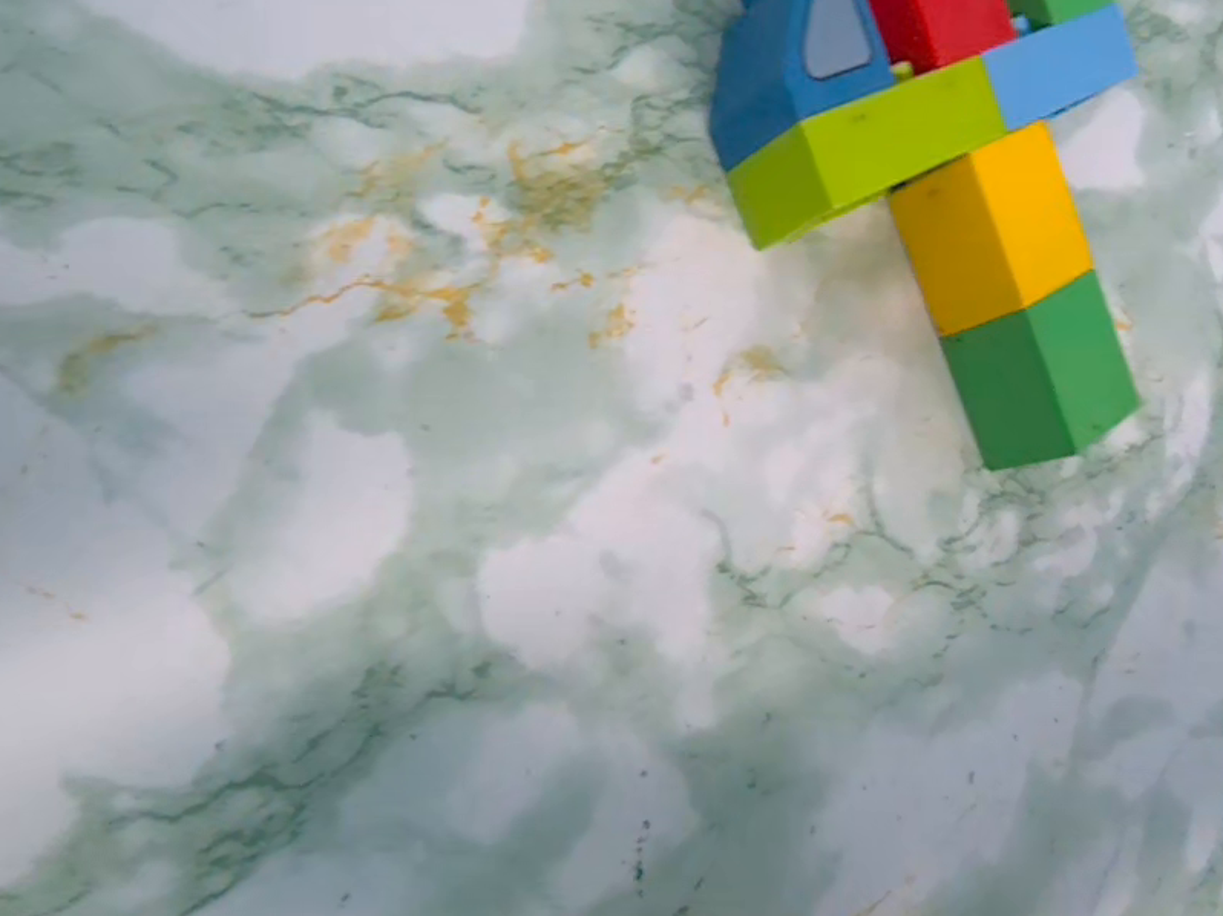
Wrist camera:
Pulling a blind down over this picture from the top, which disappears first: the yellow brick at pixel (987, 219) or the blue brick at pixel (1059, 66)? The blue brick
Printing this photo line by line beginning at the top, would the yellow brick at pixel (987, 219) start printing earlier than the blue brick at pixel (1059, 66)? No
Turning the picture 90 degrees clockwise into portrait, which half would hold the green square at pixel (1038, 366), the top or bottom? Bottom
